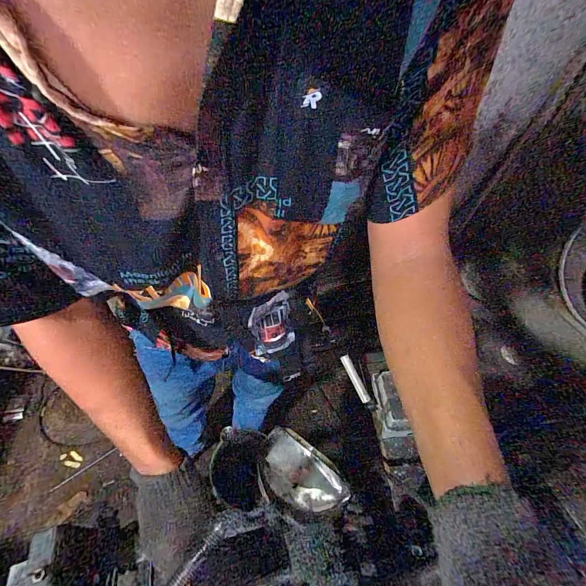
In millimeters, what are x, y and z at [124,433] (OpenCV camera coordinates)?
(-186, 154, 343)

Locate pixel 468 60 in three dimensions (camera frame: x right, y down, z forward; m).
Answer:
(0.117, -0.155, 0.207)

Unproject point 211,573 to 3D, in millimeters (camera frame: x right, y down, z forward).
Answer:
(-121, 416, 461)

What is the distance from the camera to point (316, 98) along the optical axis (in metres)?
0.19

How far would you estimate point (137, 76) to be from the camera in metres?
0.17

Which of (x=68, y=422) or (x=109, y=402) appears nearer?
(x=109, y=402)

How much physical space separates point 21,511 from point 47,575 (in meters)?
0.97

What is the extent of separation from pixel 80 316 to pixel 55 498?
1211mm

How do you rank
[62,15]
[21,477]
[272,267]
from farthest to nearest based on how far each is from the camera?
[21,477], [272,267], [62,15]

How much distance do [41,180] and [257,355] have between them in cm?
37.6

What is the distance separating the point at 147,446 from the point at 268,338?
0.721ft

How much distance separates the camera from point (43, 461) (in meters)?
1.16

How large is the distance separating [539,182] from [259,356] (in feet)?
1.38

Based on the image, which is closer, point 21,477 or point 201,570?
point 201,570

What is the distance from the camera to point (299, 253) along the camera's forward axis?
316 mm

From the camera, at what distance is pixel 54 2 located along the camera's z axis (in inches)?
5.49

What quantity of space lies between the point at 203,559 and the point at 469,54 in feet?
2.20

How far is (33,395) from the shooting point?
1293 mm

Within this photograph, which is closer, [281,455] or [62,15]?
[62,15]

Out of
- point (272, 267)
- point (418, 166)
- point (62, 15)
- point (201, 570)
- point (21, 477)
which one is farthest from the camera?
point (21, 477)

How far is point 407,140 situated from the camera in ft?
0.78

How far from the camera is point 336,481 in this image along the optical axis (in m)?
0.49

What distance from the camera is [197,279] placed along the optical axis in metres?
0.31
